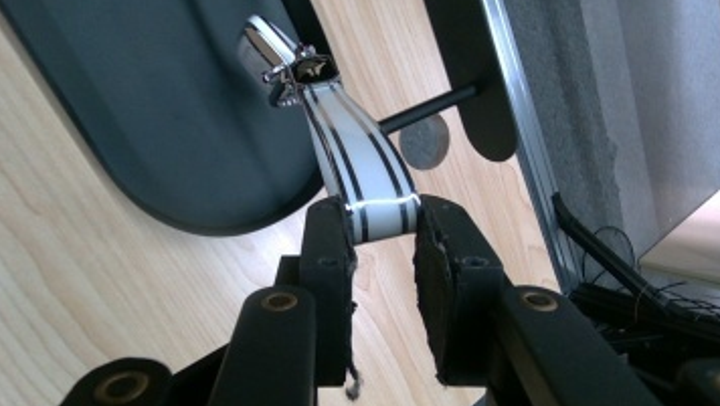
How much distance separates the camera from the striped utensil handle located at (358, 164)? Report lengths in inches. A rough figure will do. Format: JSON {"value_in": 4}
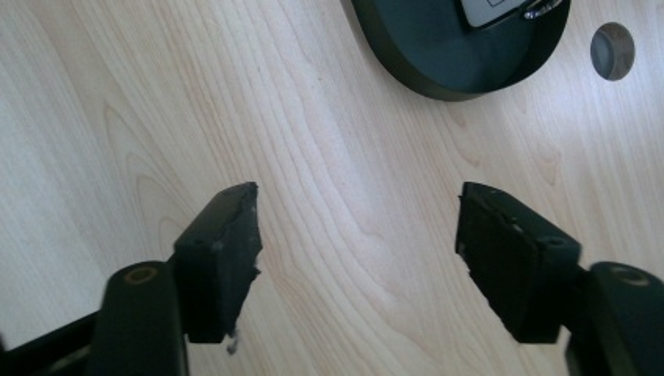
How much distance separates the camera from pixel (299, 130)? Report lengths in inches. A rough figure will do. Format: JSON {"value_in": 9}
